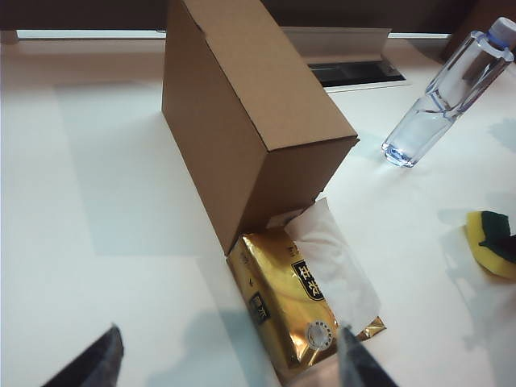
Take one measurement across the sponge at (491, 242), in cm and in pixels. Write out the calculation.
Physical span: about 8.9 cm
Edge pixels: (491, 211), (491, 271)
Span in the image = 271 - 211 = 60 px
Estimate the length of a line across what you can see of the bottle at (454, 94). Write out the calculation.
Physical span: about 6.1 cm
Edge pixels: (435, 76), (468, 107)
Span in the image = sqrt((468 - 435)^2 + (107 - 76)^2) = 45 px
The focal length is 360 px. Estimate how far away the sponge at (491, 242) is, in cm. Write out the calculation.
Distance = focal length * physical span / span in the image = 360 * 8.9 / 60 = 53.4 cm
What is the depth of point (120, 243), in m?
0.375
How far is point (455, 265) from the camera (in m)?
0.497
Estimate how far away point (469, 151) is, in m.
0.682
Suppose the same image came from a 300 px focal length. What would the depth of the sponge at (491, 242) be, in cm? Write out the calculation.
Distance = focal length * physical span / span in the image = 300 * 8.9 / 60 = 44.5 cm
